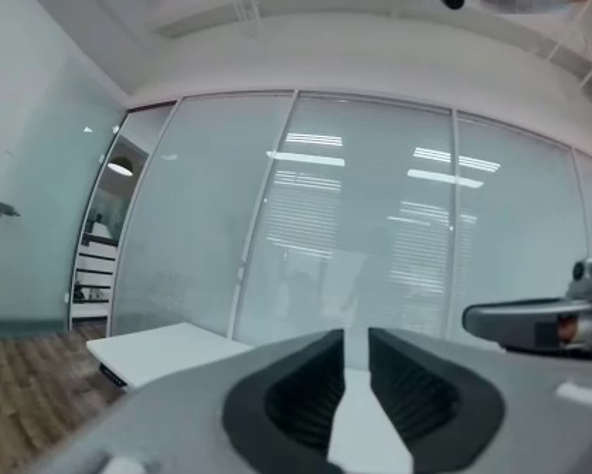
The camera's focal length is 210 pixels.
[request] By what amount is the spot at [276, 58] deeper than the spot at [455, 280]? Tell me briefly.
[reply] It's 23.7 inches deeper.
[request] Looking at this photo, is the spot at [410, 119] or the white table near [162, 354] farther from where the picture was taken? Tell me briefly.
[reply] That would be the spot at [410, 119].
[request] Is it the spot at [282, 111] or the spot at [203, 337] that's farther from the camera? Tell me briefly.
[reply] the spot at [282, 111]
[request] distance camera the spot at [377, 292]
Tell me briefly.
[reply] Estimated at 39.6 inches.
